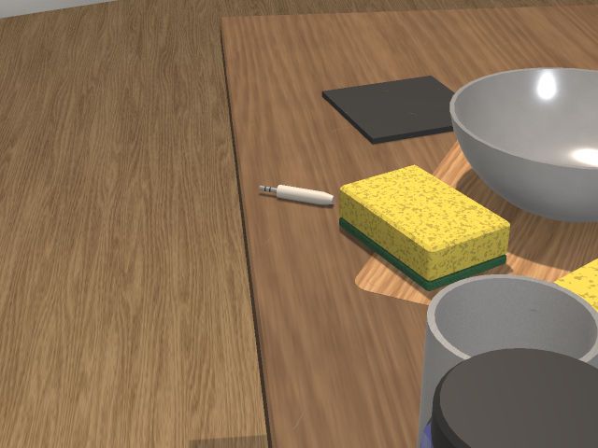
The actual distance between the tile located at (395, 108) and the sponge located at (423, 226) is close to 23.4 cm.
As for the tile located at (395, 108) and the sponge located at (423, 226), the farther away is the tile.
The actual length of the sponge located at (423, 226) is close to 10.3 cm.
